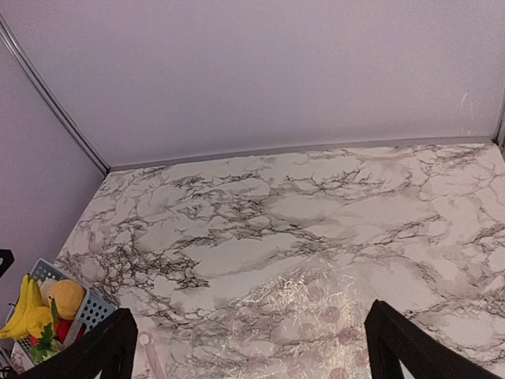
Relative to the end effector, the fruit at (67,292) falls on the left.
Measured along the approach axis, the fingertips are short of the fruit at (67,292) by 20 centimeters.
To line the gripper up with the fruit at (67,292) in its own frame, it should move 31 centimeters left and 25 centimeters down.
